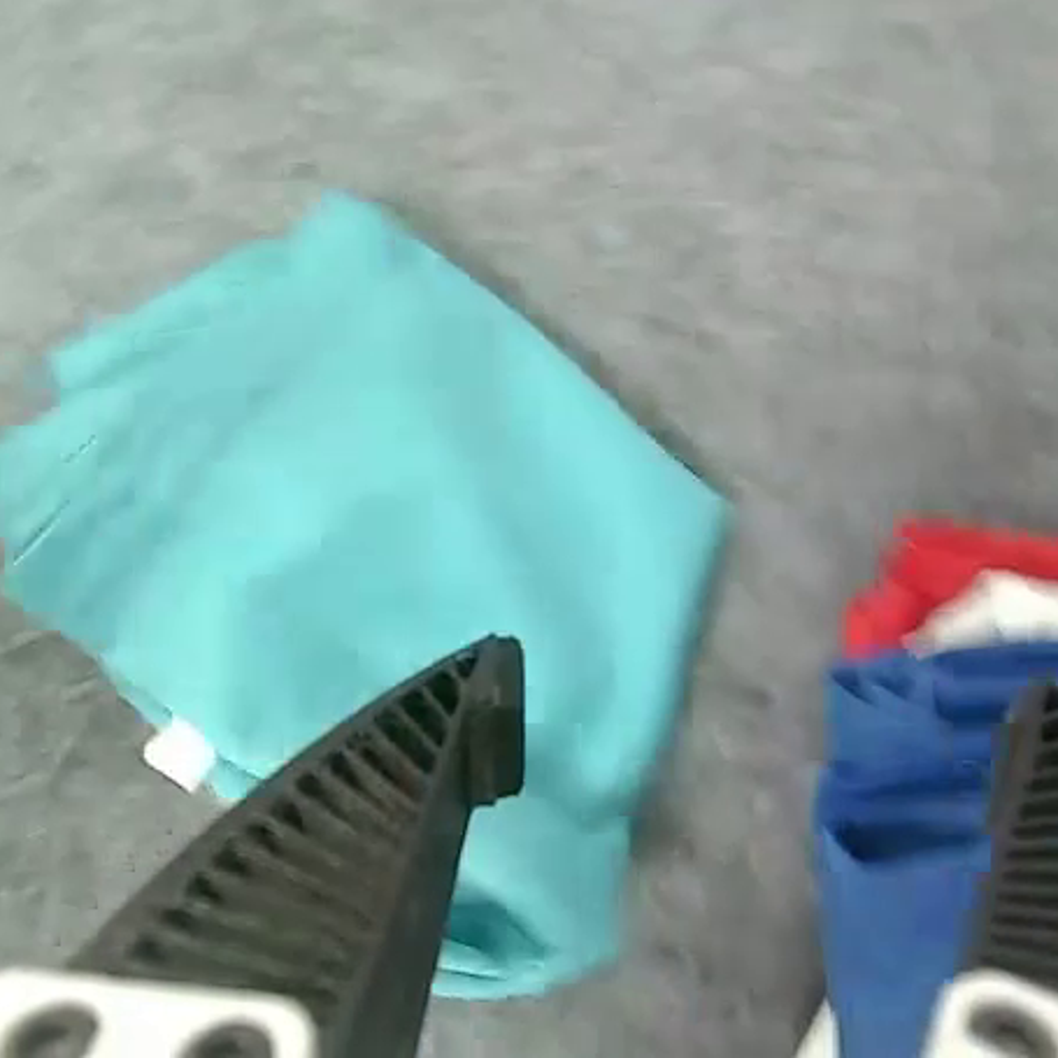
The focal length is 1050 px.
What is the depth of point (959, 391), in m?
0.31
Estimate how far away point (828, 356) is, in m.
0.31
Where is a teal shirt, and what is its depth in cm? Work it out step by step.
Position in the image: (373, 545)
Opposite edges: (220, 795), (571, 359)
Apparent size = sqrt((571 - 220)**2 + (795 - 359)**2) = 560 px
Real size ~ 15.1 cm
Distance from the camera = focal length * real size / apparent size = 1050 * 15.1 / 560 = 28.3 cm
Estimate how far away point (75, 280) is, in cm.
29.4
